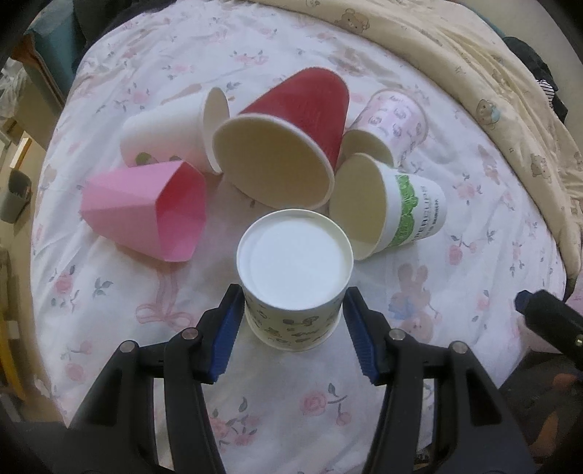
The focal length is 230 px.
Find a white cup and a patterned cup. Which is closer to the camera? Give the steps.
White cup: pixel (171, 136), depth: about 12.6 cm
Patterned cup: pixel (294, 280), depth: about 9.0 cm
Comparison: 9.0 < 12.6
Closer to the camera: patterned cup
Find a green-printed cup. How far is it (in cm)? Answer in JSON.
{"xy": [394, 208], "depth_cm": 12.1}
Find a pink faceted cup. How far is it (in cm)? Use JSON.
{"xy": [145, 215], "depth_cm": 10.2}
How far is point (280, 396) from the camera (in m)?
0.135
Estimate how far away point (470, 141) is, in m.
0.238
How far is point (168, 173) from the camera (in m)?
0.110
